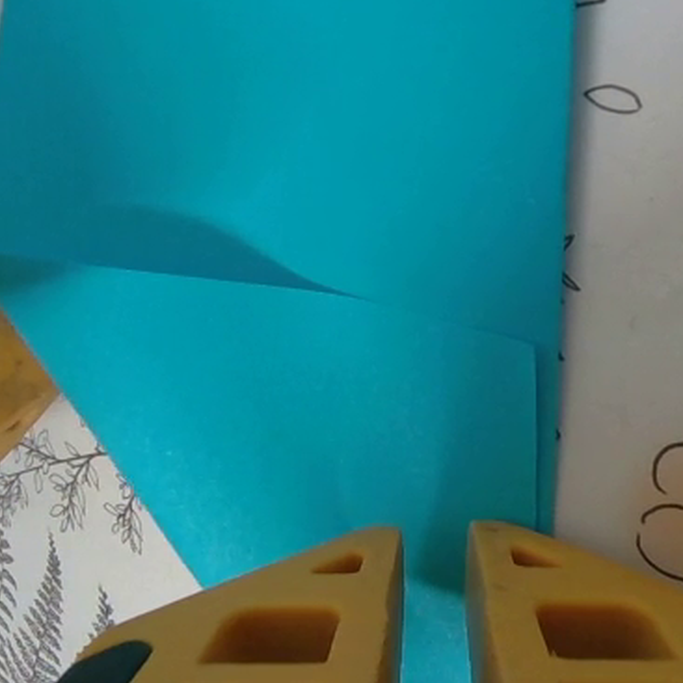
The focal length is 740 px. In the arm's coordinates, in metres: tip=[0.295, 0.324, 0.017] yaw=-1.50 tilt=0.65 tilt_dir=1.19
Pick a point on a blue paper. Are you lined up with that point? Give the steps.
Blue paper: at (265, 213)
Spot straight below the gripper: (440, 560)
Gap right in the image: about -0.027 m
Gap up in the image: about 0.044 m
Image right, in the arm's axes = (cos(yaw), sin(yaw)) = (cos(-1.50), sin(-1.50)) = (0.071, -0.997)
Image up, in the arm's axes = (-sin(yaw), cos(yaw)) = (0.997, 0.071)
Move = gap right * image right + gap up * image up = -0.027 * (0.071, -0.997) + 0.044 * (0.997, 0.071) = (0.042, 0.030) m
New position = tip + move = (0.295, 0.324) + (0.042, 0.030) = (0.337, 0.354) m
Length of the move = sqrt(0.042^2 + 0.030^2) = 0.052 m
Lined up (within 0.02 m)? 0.052 >= 0.02, so no
